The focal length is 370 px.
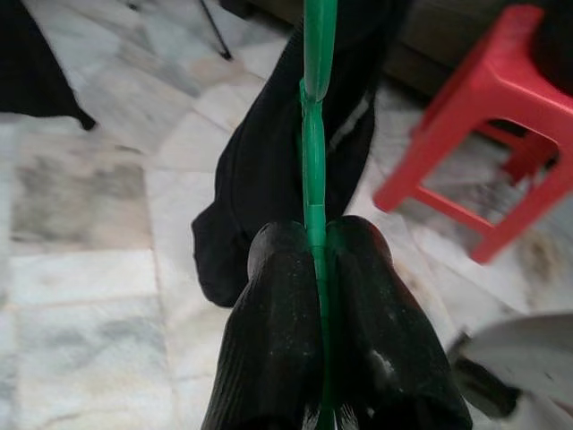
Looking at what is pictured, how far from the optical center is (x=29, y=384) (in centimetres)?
69.0

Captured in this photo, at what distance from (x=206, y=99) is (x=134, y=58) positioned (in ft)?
0.913

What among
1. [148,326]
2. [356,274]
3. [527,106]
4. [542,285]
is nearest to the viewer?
[356,274]

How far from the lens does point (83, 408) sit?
68.1cm

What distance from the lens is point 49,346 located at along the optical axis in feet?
2.375

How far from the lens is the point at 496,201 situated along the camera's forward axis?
40.38 inches

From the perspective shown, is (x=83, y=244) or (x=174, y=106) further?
(x=174, y=106)

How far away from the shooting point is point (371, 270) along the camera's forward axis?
2.63 inches

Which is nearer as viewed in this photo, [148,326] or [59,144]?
[148,326]

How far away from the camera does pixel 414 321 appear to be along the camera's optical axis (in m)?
0.060

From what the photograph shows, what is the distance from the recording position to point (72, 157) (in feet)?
3.028

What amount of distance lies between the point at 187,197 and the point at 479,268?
0.768m

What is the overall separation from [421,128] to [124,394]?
0.915m

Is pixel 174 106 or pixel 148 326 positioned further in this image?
pixel 174 106

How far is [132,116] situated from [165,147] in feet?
0.479

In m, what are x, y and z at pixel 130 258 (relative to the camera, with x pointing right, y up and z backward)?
(-0.368, -0.104, -0.824)

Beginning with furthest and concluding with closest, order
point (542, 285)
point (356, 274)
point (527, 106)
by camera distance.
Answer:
1. point (542, 285)
2. point (527, 106)
3. point (356, 274)

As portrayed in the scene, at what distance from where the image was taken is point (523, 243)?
0.979m

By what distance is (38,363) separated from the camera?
2.324 feet

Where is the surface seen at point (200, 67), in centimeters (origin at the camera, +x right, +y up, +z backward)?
(-27.9, 45.1, -111.8)

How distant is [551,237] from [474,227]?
0.315m

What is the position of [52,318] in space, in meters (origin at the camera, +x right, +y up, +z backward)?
(-0.500, -0.221, -0.750)
